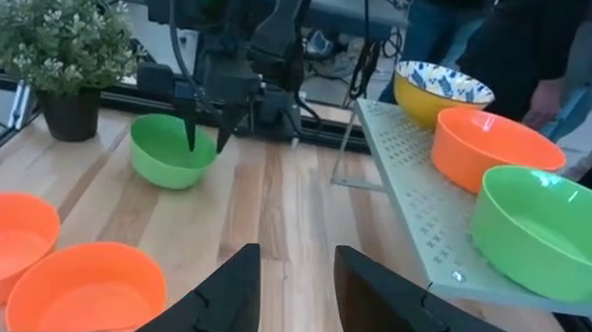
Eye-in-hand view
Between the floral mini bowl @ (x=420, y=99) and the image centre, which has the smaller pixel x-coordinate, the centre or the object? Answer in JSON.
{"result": "the centre"}

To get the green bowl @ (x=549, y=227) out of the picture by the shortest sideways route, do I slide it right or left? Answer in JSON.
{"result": "right"}

